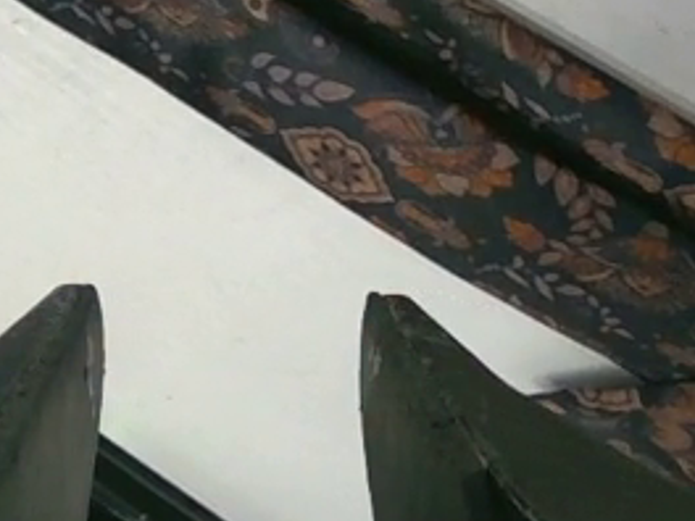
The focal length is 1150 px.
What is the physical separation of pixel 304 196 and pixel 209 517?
5.42 inches

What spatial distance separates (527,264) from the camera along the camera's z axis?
0.210 meters

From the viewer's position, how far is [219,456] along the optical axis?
0.304 meters

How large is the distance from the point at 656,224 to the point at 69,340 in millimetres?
111

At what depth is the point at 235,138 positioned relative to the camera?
0.737ft

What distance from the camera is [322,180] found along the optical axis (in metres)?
0.219

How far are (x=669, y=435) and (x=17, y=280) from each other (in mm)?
161

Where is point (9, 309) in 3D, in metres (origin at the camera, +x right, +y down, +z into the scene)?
(-0.090, 0.013, 0.299)

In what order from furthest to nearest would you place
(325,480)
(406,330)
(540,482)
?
(325,480) > (406,330) > (540,482)

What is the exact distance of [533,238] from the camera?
0.676 feet

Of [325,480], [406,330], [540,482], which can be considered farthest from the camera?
[325,480]

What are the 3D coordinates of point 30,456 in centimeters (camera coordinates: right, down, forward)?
(-2.8, 1.7, 9.9)

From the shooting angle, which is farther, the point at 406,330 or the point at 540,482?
the point at 406,330

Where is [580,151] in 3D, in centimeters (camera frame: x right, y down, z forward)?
(3.9, -1.9, 19.5)

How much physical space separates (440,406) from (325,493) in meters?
0.197

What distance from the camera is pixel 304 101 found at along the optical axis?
20.6cm

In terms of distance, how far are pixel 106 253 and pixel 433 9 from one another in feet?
0.374

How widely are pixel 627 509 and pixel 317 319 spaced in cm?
17.2

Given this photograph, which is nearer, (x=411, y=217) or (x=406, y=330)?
(x=406, y=330)

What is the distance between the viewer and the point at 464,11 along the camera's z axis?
185 mm

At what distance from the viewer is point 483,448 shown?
3.72 inches

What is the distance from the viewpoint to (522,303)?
8.59 inches
